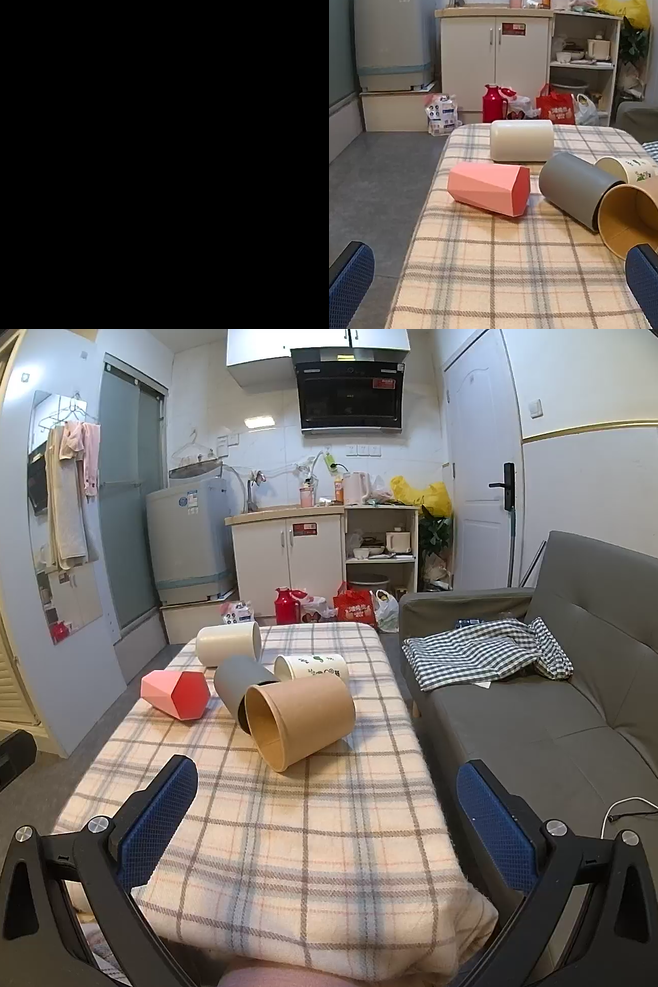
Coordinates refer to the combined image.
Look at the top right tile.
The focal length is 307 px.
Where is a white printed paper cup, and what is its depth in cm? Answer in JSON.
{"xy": [626, 168], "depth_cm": 37.8}
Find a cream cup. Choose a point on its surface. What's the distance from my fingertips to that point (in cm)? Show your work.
Where the fingertips would meet: pixel (498, 238), depth ≈ 13.1 cm
Cream cup: pixel (521, 140), depth ≈ 49.3 cm
Forward = object depth − fingertip depth = 49.3 − 13.1 = 36.2 cm
Right of the fingertips ≈ 3.7 cm
Down from the fingertips ≈ -6.3 cm
Distance = √(forward² + right² + down²) = √(36.2² + 3.7² + (-6.3)²) = 36.9 cm
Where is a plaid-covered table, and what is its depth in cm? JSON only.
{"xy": [510, 315], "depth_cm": 25.4}
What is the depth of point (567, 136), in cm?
63.6
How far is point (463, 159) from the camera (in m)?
0.531
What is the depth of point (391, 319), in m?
0.242
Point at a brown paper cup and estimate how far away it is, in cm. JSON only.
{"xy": [643, 213], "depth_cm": 36.9}
